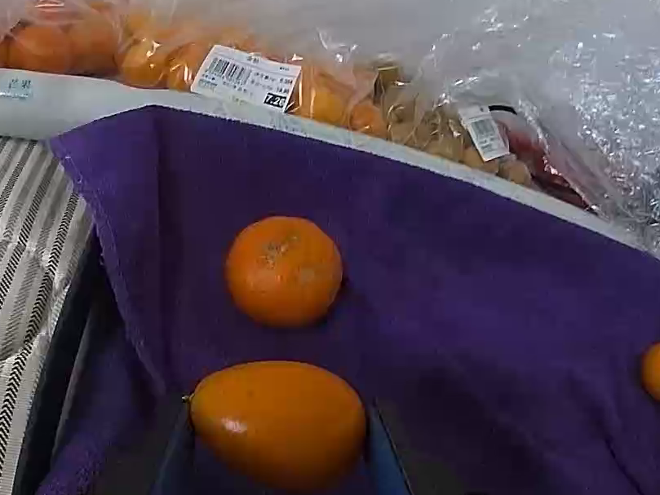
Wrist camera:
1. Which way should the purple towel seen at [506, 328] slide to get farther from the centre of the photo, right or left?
right
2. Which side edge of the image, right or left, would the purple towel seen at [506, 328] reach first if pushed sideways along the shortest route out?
right
